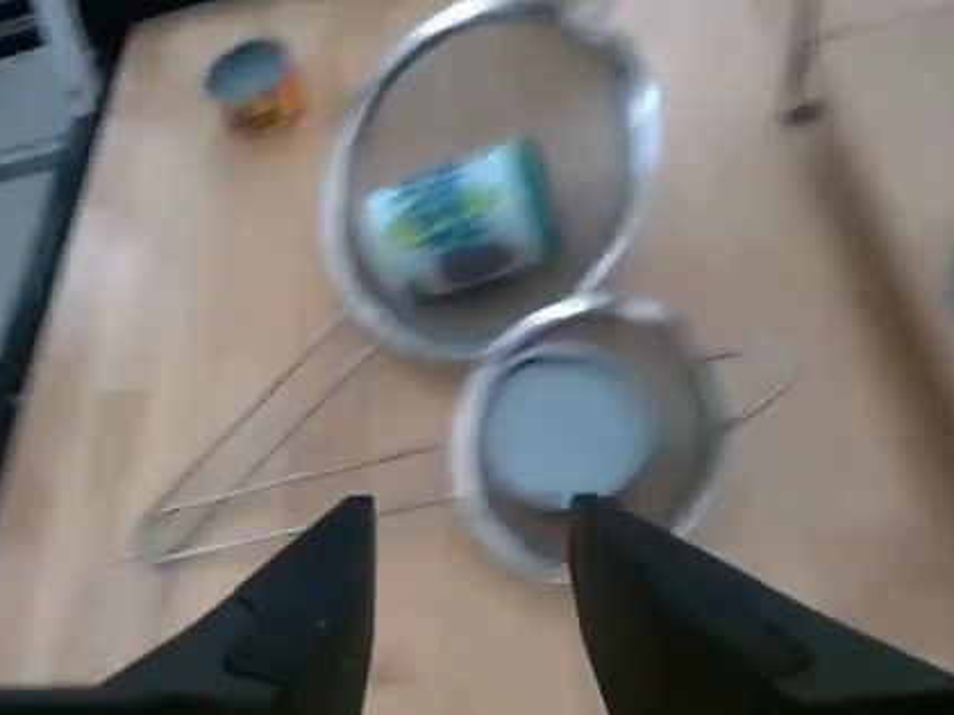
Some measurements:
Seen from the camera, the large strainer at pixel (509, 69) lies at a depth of 36.6 centimeters.
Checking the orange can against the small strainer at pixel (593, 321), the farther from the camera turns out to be the orange can.
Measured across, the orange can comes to 5.4 centimeters.
